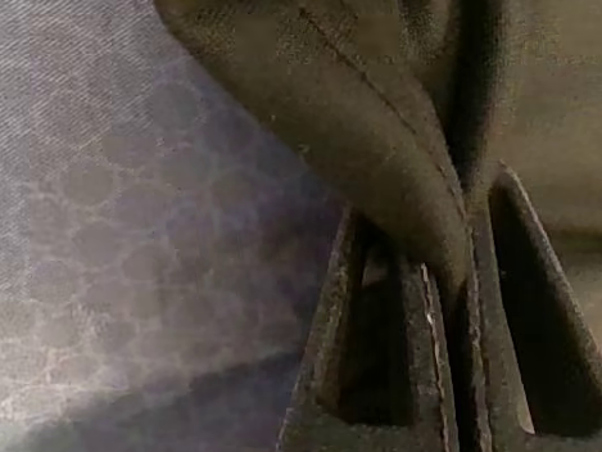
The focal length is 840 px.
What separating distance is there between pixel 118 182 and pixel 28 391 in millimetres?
33

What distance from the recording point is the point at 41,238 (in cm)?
11.6

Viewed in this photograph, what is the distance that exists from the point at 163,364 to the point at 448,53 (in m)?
0.06

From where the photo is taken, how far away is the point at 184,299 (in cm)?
12.7

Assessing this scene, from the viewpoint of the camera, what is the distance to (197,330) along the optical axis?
129mm

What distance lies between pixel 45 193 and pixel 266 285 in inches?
1.39

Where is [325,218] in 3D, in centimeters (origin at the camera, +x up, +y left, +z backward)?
(0.1, -0.4, -12.8)

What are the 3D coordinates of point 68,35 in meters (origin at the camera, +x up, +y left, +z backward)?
(0.025, 0.030, -0.109)

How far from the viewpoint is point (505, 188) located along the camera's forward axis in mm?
119

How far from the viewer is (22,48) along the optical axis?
108 millimetres

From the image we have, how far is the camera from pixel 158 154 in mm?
118

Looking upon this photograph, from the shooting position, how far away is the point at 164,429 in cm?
13.1

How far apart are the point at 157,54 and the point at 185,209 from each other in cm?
2.3

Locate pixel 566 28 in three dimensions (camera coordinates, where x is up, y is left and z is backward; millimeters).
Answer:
(32, -44, -134)

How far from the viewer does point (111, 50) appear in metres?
0.11

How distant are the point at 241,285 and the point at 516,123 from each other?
5.2cm

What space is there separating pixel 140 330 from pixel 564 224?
80mm

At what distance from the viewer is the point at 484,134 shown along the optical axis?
12.1 cm
